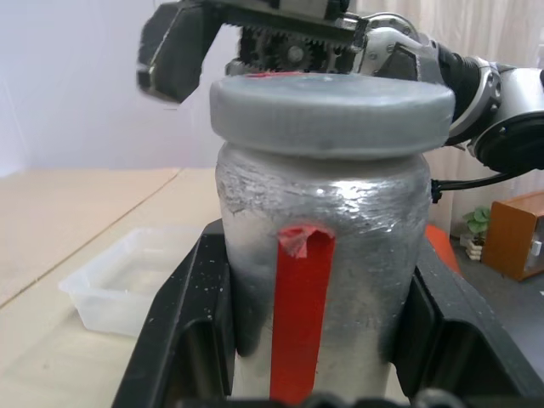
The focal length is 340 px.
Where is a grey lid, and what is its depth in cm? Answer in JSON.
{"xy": [414, 127], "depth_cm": 5.5}
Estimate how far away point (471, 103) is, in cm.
24.1
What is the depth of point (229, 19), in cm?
12.0
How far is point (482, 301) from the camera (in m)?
0.06
